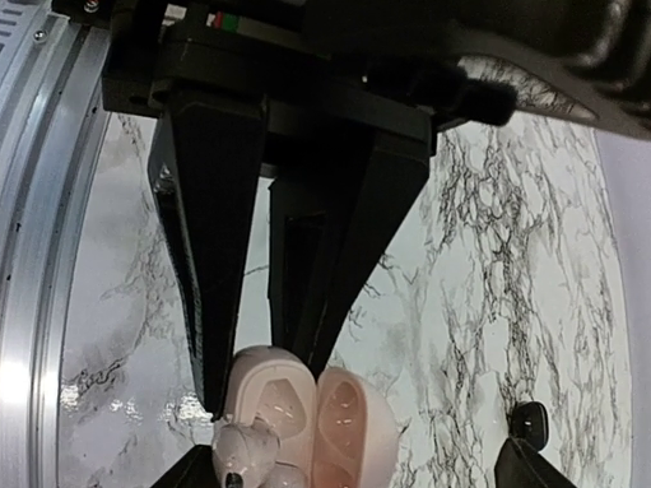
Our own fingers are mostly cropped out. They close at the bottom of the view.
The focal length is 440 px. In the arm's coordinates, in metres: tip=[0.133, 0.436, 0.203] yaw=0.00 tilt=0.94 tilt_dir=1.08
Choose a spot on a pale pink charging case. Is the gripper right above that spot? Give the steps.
Pale pink charging case: at (335, 427)
Going straight down, the gripper lands at: (362, 469)
Offset right in the image ≈ -0.004 m
Offset up in the image ≈ 0.010 m
Image right, in the arm's axes = (cos(yaw), sin(yaw)) = (cos(0.00), sin(0.00)) = (1.000, 0.000)
Image up, in the arm's axes = (-sin(yaw), cos(yaw)) = (0.000, 1.000)
Move = offset right × image right + offset up × image up = -0.004 × (1.000, 0.000) + 0.010 × (0.000, 1.000) = (-0.004, 0.010) m
Target = tip + move = (0.133, 0.436) + (-0.004, 0.010) = (0.129, 0.446) m
Length of the move = √((-0.004)² + 0.010²) = 0.011 m
Lined up (within 0.02 m)? 0.011 < 0.02, so yes
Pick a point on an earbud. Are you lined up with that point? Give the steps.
Earbud: at (245, 450)
Going straight down, the gripper lands at: (362, 469)
Offset right in the image ≈ -0.026 m
Offset up in the image ≈ 0.005 m
Image right, in the arm's axes = (cos(yaw), sin(yaw)) = (cos(0.00), sin(0.00)) = (1.000, 0.000)
Image up, in the arm's axes = (-sin(yaw), cos(yaw)) = (0.000, 1.000)
Move = offset right × image right + offset up × image up = -0.026 × (1.000, 0.000) + 0.005 × (0.000, 1.000) = (-0.026, 0.005) m
Target = tip + move = (0.133, 0.436) + (-0.026, 0.005) = (0.107, 0.441) m
Length of the move = √((-0.026)² + 0.005²) = 0.026 m
Lined up (within 0.02 m)? 0.026 ≥ 0.02, so no
